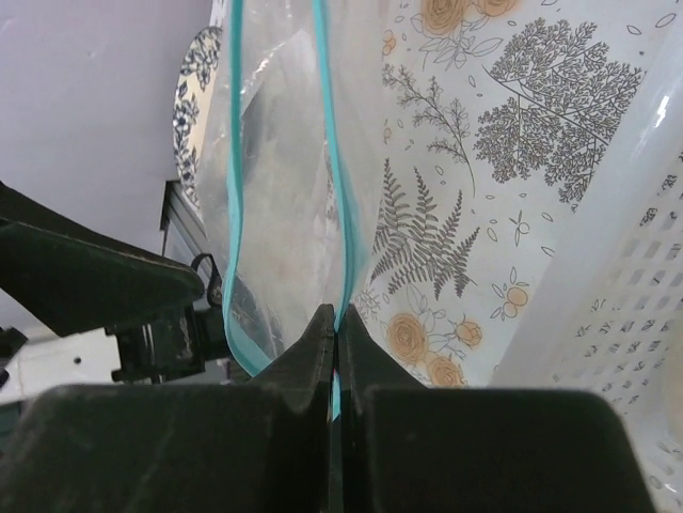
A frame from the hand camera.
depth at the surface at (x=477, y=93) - 26 centimeters
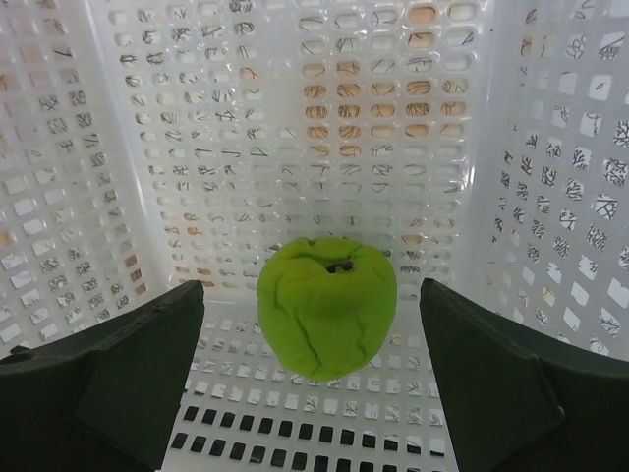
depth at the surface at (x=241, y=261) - 24 centimeters
